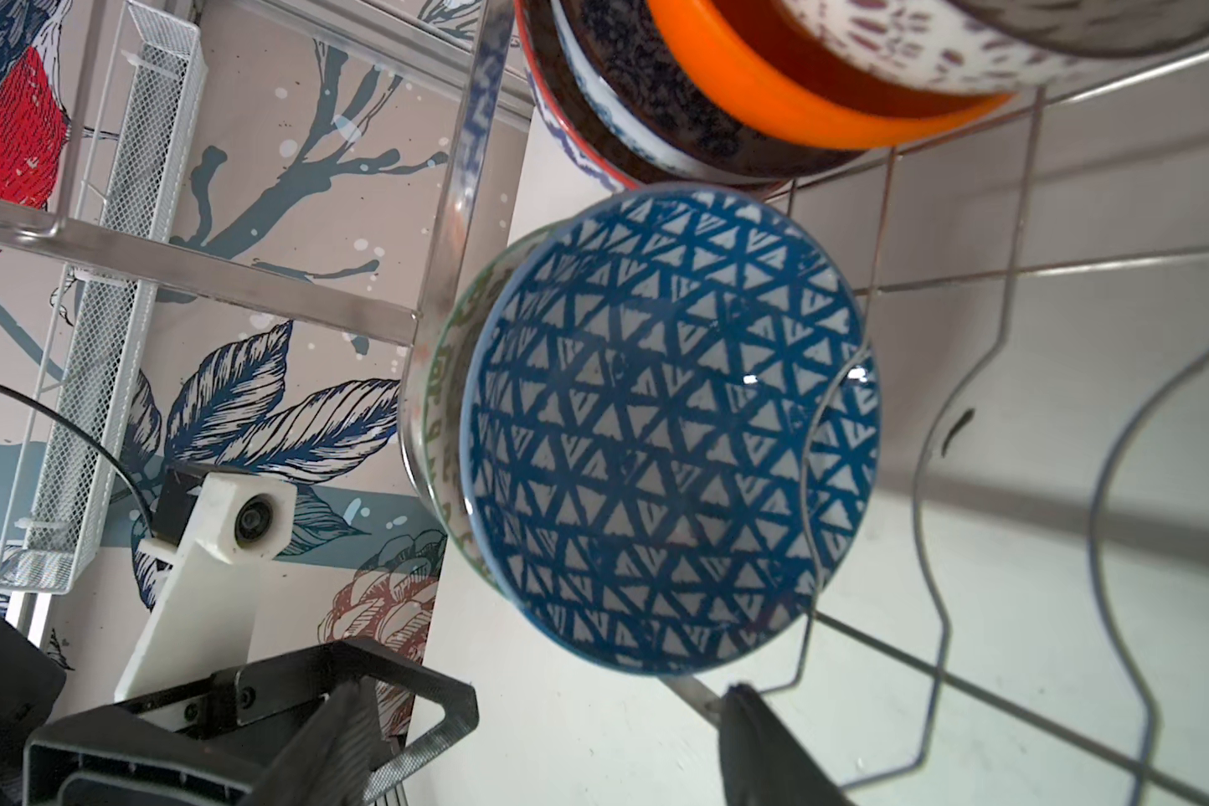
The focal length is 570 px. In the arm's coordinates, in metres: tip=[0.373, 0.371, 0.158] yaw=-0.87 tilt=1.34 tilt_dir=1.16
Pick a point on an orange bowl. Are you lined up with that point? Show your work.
Orange bowl: at (767, 72)
Where the gripper would land if it went straight down: (1004, 737)
Gap right in the image ≈ 0.061 m (measured in the arm's xy plane; from this camera angle, the point appears left of the landing spot)
Gap up in the image ≈ 0.104 m
Image right, in the arm's axes = (cos(yaw), sin(yaw)) = (cos(-0.87), sin(-0.87)) = (0.645, -0.764)
Image up, in the arm's axes = (-sin(yaw), cos(yaw)) = (0.764, 0.645)
Move = gap right × image right + gap up × image up = 0.061 × (0.645, -0.764) + 0.104 × (0.764, 0.645) = (0.119, 0.020) m
New position = tip + move = (0.373, 0.371) + (0.119, 0.020) = (0.492, 0.391) m
Distance to move = √(0.119² + 0.020²) = 0.121 m
Lined up (within 0.02 m)? 0.121 ≥ 0.02, so no
